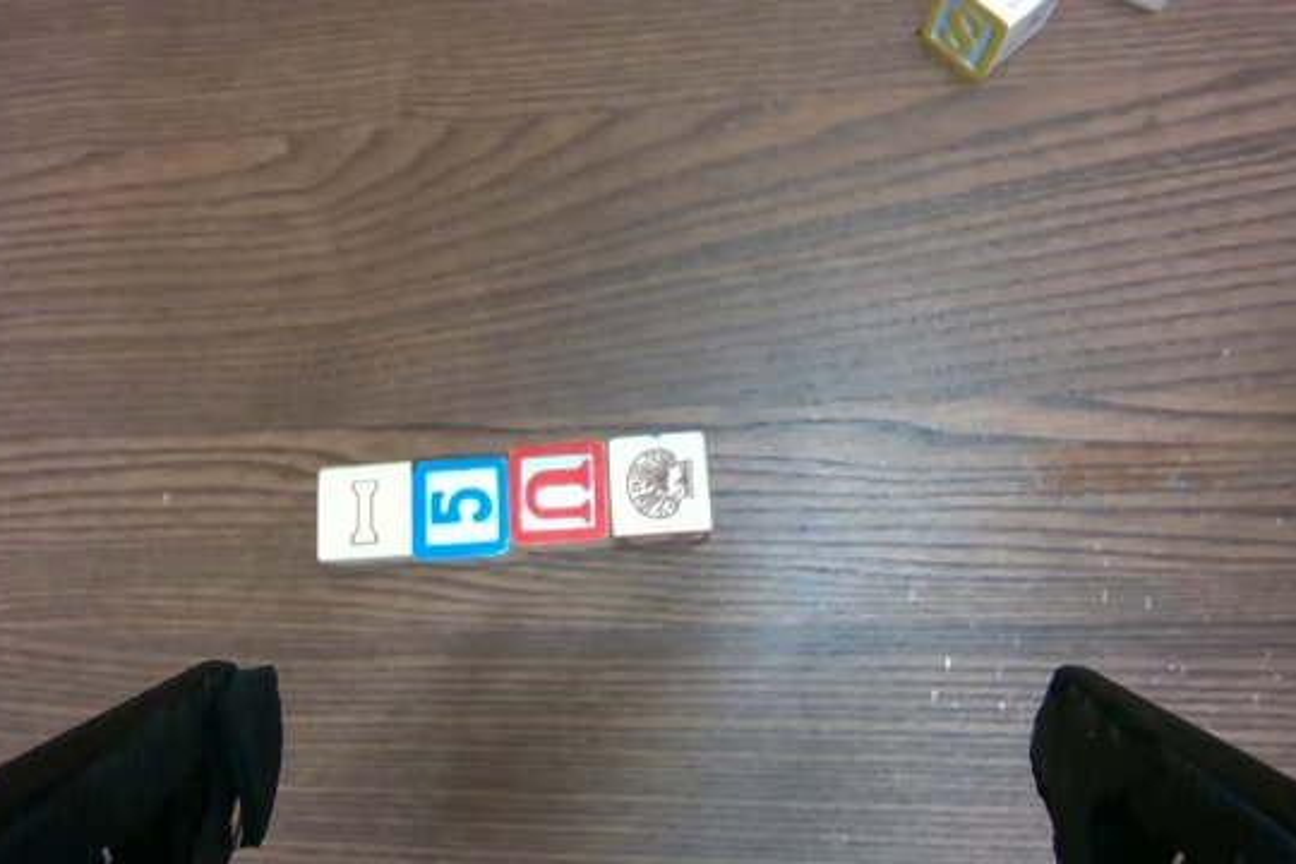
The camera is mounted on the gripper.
### Which direction should a lid resting on the blue-marked cube located at <462, 517> be shifted in the image to cover the stray cube located at <658, 464> instead, right or left?
right

### If this photo were rotated 180 degrees, which side of the blue-marked cube located at <462, 517> would the stray cube located at <658, 464> be on: right or left?
left

